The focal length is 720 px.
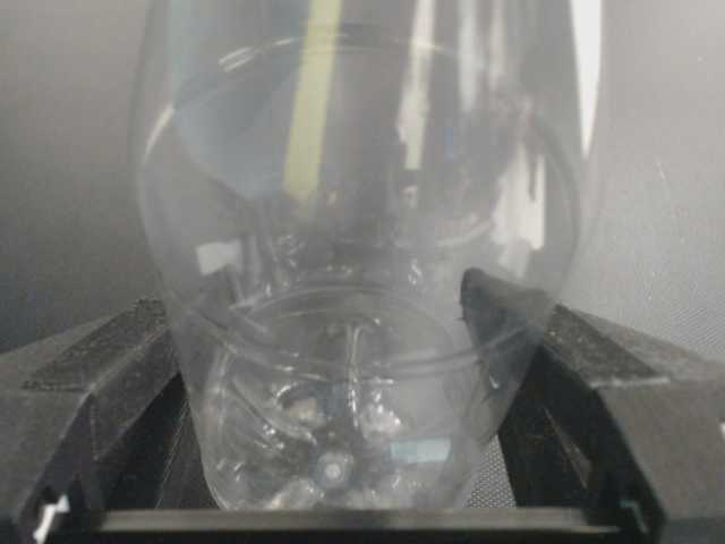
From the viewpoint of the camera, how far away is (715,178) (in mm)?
253

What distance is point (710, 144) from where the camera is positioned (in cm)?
26.3

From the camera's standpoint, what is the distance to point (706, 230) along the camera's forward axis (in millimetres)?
239

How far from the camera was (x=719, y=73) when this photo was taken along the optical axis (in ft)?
0.942

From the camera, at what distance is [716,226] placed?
0.240m

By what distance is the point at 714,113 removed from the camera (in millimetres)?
273
